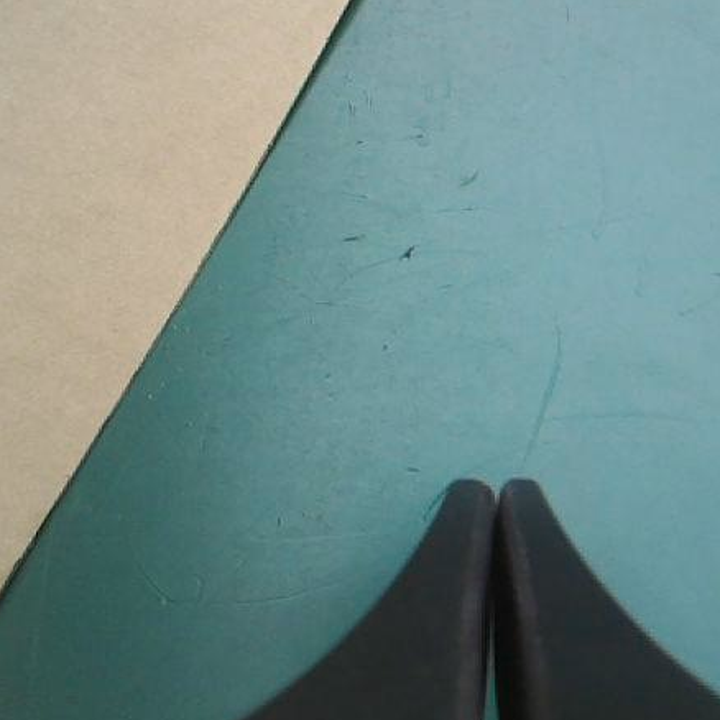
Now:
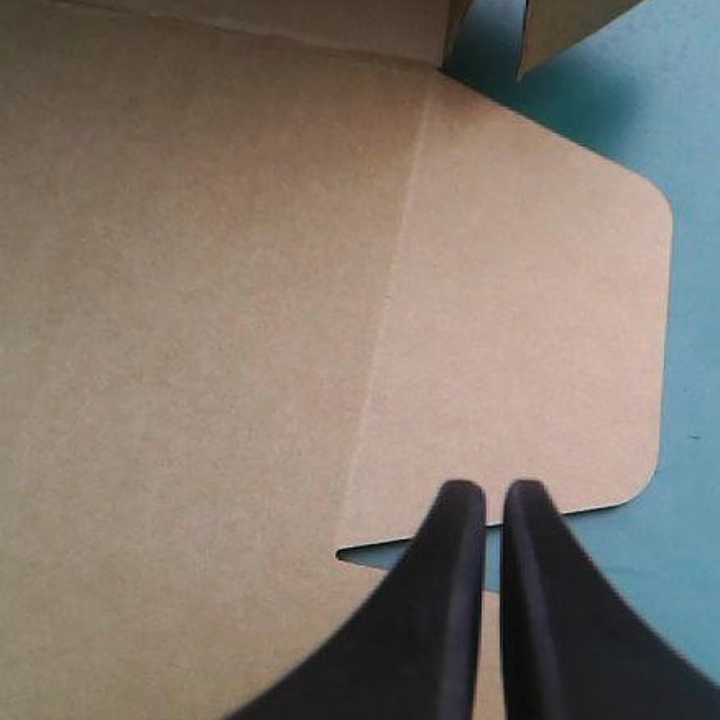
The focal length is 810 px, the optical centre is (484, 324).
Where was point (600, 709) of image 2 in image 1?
on the gripper
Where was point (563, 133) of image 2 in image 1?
out of view
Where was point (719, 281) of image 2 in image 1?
out of view
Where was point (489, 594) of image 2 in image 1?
moved
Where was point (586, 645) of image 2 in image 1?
on the gripper
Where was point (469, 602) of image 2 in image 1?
on the gripper
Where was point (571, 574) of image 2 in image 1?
on the gripper
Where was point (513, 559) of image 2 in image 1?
on the gripper
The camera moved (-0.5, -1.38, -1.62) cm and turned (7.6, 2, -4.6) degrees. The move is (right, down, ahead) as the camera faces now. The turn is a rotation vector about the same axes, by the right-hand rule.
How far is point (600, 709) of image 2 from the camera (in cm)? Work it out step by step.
Match in image 1: it moves with the camera, so can't triangulate
Depth by eye ≈ 6.6 cm
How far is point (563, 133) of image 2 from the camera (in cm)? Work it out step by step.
Match in image 1: out of view, so can't triangulate
Depth by eye ≈ 32.5 cm
